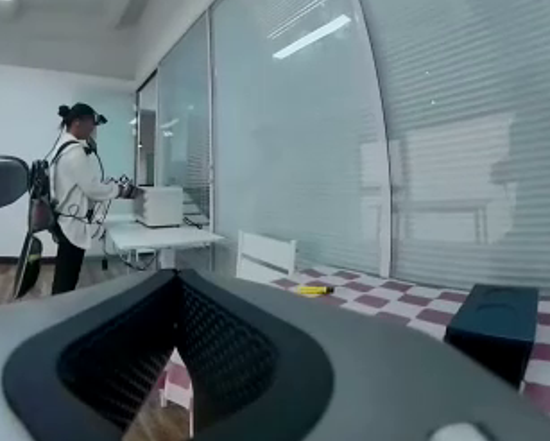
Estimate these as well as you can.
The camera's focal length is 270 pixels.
Give the depth of the spot at (x=301, y=17) relative to the camera. Round it. Roughly 1.0 m.
Guess how far the spot at (x=276, y=124) is from the lens. Round it. Roughly 1.2 m.
is the spot at (x=282, y=233) closer than 0.75 m to the camera No.
